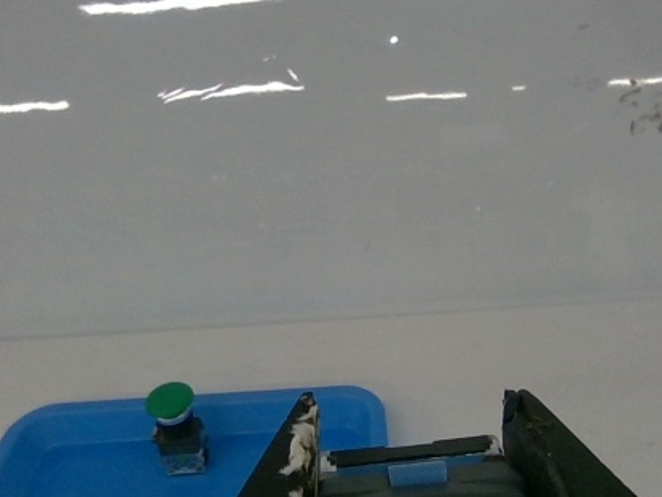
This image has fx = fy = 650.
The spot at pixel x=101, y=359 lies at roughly 67.5 cm from the camera.
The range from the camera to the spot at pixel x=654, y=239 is 70.1 cm.
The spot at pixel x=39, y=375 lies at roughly 66.1 cm from the camera.
